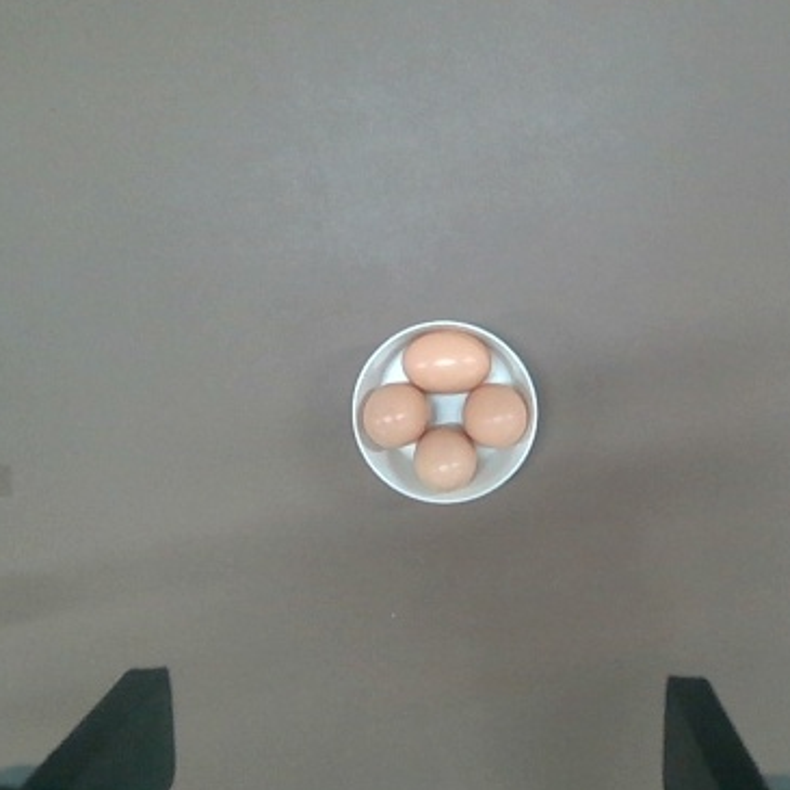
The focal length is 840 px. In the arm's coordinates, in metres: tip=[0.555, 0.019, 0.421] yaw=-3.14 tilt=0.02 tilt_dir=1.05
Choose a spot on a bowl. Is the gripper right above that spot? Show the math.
Bowl: at (444, 414)
Where the gripper would land: (465, 400)
Offset right in the image ≈ -0.015 m
Offset up in the image ≈ -0.012 m
Image right, in the arm's axes = (cos(yaw), sin(yaw)) = (cos(-3.14), sin(-3.14)) = (-1.000, -0.002)
Image up, in the arm's axes = (-sin(yaw), cos(yaw)) = (0.002, -1.000)
Move = offset right · image right + offset up · image up = -0.015 · (-1.000, -0.002) + (-0.012) · (0.002, -1.000) = (0.015, 0.012) m
Goal = tip + move = (0.555, 0.019) + (0.015, 0.012) = (0.570, 0.031) m
Length of the move = √(0.015² + 0.012²) = 0.019 m
Lined up (within 0.02 m)? 0.019 < 0.02, so yes
